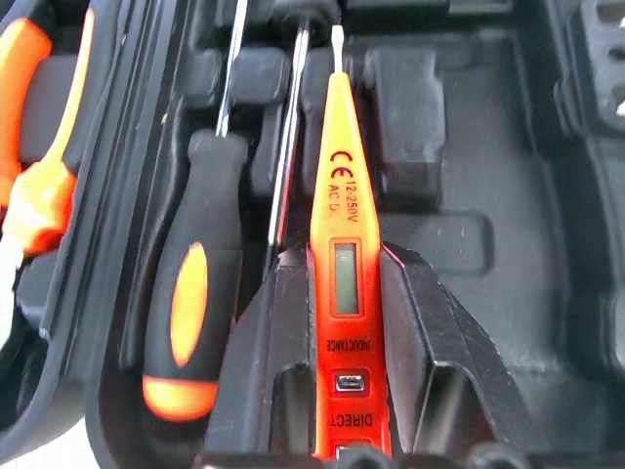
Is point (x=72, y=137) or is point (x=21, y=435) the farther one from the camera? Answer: That would be point (x=72, y=137).
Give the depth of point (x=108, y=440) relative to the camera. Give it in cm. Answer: Depth: 9.8 cm.
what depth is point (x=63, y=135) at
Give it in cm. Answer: Looks like 12.6 cm.
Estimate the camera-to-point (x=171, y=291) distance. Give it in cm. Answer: Its depth is about 10.7 cm.
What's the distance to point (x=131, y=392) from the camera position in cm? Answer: Close to 10.8 cm.
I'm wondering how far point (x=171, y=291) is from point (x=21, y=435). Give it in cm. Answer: Somewhere around 5.2 cm.
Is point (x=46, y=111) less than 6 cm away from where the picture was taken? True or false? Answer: False
